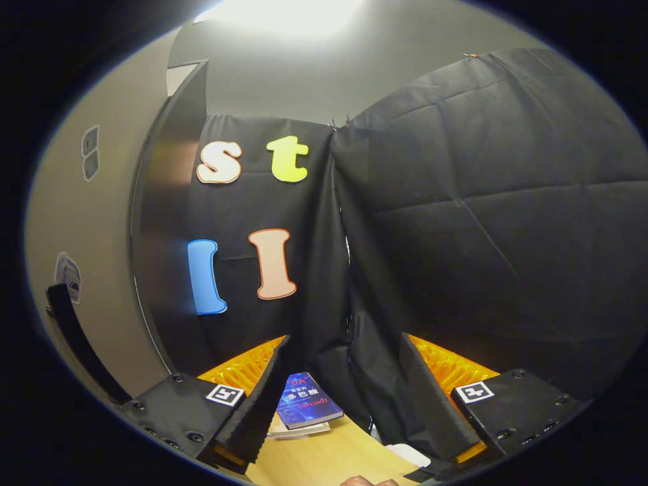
Looking at this photo, would you say the spot at (463, 286) is nearer to the camera than the spot at (384, 195)? Yes or no?
Answer:
yes
Give me the range from the camera to the spot at (227, 298). A rough figure will do.
Answer:
about 29 inches
The spot at (227, 150) — depth? A rough figure will do.
Answer:
about 31 inches
How much further from the camera does the spot at (467, 308) appear to be than the spot at (518, 329)? A rough figure will do.
Answer:
about 5 inches
depth from camera for the spot at (349, 355)
A rough figure will do.
Answer:
about 34 inches
Distance, the spot at (227, 150) to the spot at (463, 286)? A rough figure will do.
Answer:
about 40 inches
Calculate the distance from the spot at (467, 308) to the spot at (518, 329). A rough figure will do.
Answer:
about 6 inches
